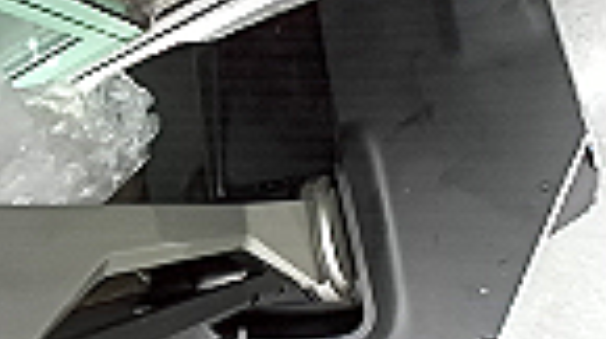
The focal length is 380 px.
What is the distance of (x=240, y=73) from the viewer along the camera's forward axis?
0.497 meters

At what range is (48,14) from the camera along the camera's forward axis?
31.55 inches

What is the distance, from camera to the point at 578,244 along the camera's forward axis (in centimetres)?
56.4

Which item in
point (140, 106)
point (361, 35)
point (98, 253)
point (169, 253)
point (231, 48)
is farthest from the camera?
point (231, 48)

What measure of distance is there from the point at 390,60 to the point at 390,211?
0.529ft

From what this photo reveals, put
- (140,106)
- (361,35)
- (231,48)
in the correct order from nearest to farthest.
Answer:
(140,106)
(361,35)
(231,48)

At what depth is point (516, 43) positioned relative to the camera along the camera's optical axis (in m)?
0.362

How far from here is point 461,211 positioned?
0.370 metres

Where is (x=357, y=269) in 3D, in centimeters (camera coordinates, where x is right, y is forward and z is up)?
(5.5, 37.9, -10.2)

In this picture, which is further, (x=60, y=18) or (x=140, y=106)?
(x=60, y=18)

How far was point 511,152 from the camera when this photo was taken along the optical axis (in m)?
0.359

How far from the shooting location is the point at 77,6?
0.781 m

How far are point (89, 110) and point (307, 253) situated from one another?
20.9 centimetres

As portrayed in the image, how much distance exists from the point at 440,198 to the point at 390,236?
6.4 cm

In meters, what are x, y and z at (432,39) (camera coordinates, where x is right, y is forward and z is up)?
(0.135, 0.391, 0.135)

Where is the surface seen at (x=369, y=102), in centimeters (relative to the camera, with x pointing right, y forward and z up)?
(7.3, 41.0, 7.3)

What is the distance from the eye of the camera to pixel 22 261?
0.473 ft

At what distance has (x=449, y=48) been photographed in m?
0.384

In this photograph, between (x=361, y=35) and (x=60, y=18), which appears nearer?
(x=361, y=35)

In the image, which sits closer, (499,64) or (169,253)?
(169,253)

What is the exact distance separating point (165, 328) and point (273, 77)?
1.083 ft

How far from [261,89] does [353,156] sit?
0.153 metres

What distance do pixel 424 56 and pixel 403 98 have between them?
0.157 feet
